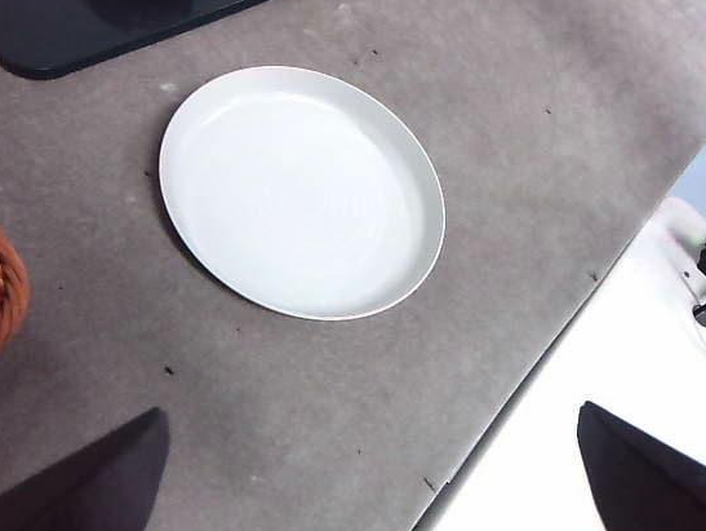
The spot at 44,498 lies at a distance from the white plate at pixel 302,189 of about 12.4 inches.
For the white plate at pixel 302,189 versus the spot at 289,415, the deeper object is the white plate at pixel 302,189.
Between the spot at 44,498 and the spot at 511,195, the more distant from the lens is the spot at 511,195.
Measured in 3D, the distance from the spot at 362,274 to the spot at 567,348 is 6.4 inches.
The spot at 289,415 lies at a distance from the spot at 511,195 of about 9.9 inches.
Along the depth axis, the spot at 567,348 lies beyond the spot at 471,469 by 2.6 inches.
Looking at the spot at 554,229 and the spot at 362,274, the one further back is the spot at 554,229.
